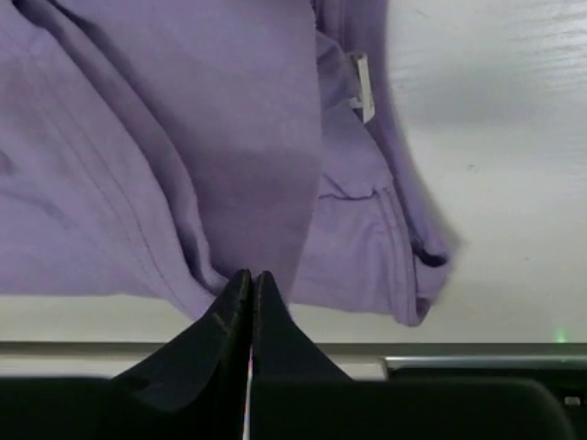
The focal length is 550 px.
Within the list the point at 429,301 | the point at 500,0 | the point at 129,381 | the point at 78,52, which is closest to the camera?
the point at 129,381

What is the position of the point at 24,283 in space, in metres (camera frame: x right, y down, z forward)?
(-0.183, 0.044, 0.364)

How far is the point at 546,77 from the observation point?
0.208 m

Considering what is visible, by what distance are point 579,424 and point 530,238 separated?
108 millimetres

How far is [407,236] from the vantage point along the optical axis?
25.8 cm

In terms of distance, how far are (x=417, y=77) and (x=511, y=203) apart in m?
0.075

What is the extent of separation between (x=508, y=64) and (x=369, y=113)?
0.183ft

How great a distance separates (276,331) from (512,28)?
0.158 m

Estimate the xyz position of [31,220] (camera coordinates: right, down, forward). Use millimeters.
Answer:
(-158, 0, 322)

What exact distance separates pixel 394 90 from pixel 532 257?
0.110m

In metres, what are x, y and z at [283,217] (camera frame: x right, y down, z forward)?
(-0.005, -0.001, 0.269)

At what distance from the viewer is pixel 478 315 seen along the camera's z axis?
29.8 cm

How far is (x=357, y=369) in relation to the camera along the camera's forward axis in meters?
0.339

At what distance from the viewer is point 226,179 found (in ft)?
0.854

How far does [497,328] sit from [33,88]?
267 millimetres

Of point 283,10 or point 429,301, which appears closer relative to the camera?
point 283,10

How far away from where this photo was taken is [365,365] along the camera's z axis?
336 millimetres

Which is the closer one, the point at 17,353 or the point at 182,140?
the point at 182,140

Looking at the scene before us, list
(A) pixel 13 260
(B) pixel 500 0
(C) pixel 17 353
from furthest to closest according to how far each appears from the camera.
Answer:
(C) pixel 17 353 > (A) pixel 13 260 > (B) pixel 500 0

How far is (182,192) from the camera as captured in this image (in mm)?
264

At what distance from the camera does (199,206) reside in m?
0.272

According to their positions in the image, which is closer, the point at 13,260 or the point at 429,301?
the point at 429,301

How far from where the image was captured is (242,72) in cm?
22.4
